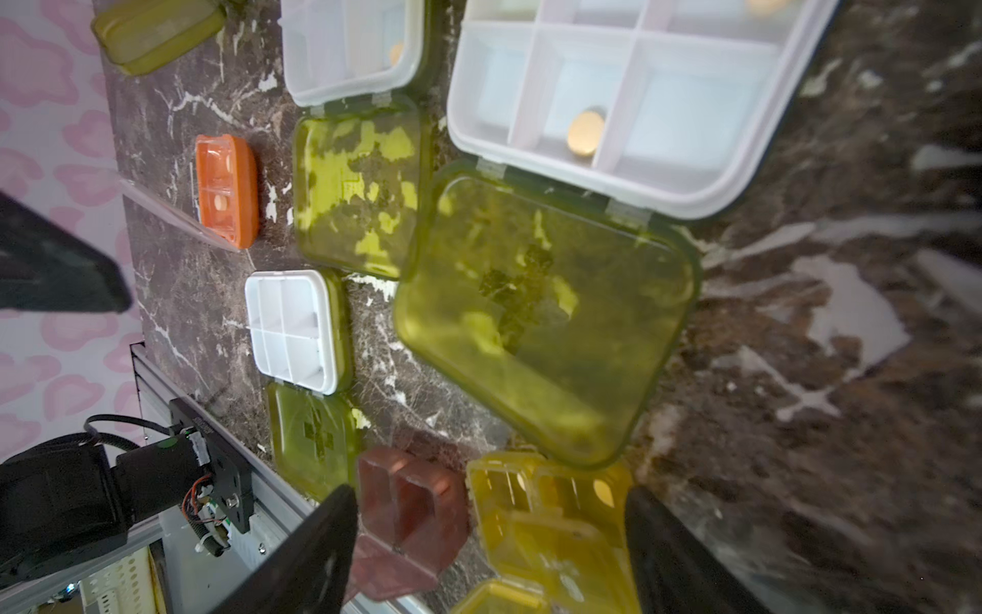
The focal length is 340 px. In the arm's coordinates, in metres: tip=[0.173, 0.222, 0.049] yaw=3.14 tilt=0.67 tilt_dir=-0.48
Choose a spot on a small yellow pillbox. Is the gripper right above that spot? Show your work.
Small yellow pillbox: at (553, 520)
Going straight down, the gripper lands at: (538, 452)
Gap right in the picture ≈ 0.010 m
Gap up in the picture ≈ -0.015 m
Picture right, in the arm's axes = (cos(yaw), sin(yaw)) = (cos(3.14), sin(3.14)) = (-1.000, 0.002)
Picture up, in the arm's axes = (-sin(yaw), cos(yaw)) = (-0.002, -1.000)
Move = gap right · picture right + gap up · picture up = 0.010 · (-1.000, 0.002) + (-0.015) · (-0.002, -1.000) = (-0.010, 0.015) m
New position = tip + move = (0.173, 0.222) + (-0.010, 0.015) = (0.163, 0.237) m
Distance to move = √((-0.010)² + 0.015²) = 0.018 m
Lined up (within 0.02 m)? 0.018 < 0.02, so yes
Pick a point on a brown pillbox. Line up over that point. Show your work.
Brown pillbox: at (414, 510)
Going straight down, the gripper lands at: (538, 452)
Gap right in the picture ≈ -0.064 m
Gap up in the picture ≈ -0.051 m
Picture right, in the arm's axes = (cos(yaw), sin(yaw)) = (cos(3.14), sin(3.14)) = (-1.000, 0.002)
Picture up, in the arm's axes = (-sin(yaw), cos(yaw)) = (-0.002, -1.000)
Move = gap right · picture right + gap up · picture up = -0.064 · (-1.000, 0.002) + (-0.051) · (-0.002, -1.000) = (0.064, 0.051) m
New position = tip + move = (0.173, 0.222) + (0.064, 0.051) = (0.237, 0.273) m
Distance to move = √(0.064² + 0.051²) = 0.082 m
Lined up before the move (within 0.02 m)? 0.082 ≥ 0.02, so no
